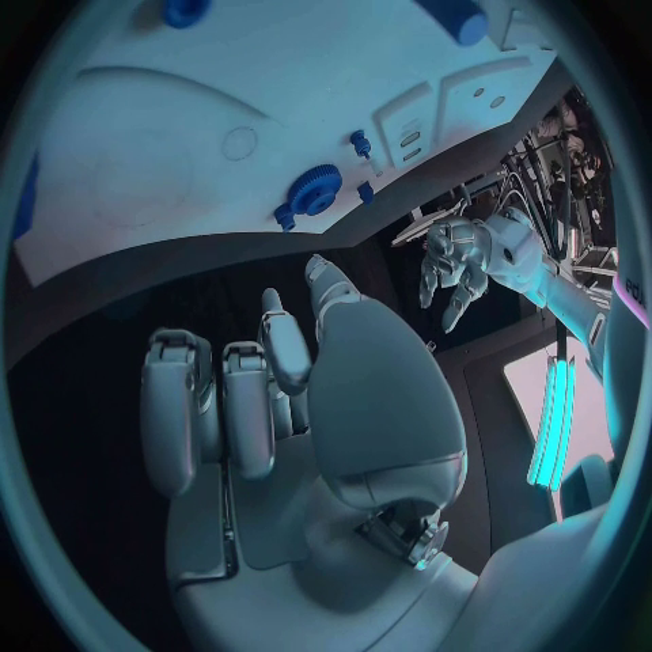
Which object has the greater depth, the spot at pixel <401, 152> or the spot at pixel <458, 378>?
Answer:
It would be the spot at pixel <458, 378>.
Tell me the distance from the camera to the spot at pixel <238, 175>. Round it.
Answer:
The camera is 11 centimeters from the spot at pixel <238, 175>.
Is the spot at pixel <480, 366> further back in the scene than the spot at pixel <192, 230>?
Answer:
yes
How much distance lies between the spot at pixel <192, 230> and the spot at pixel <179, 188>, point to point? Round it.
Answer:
Close to 5 centimeters.
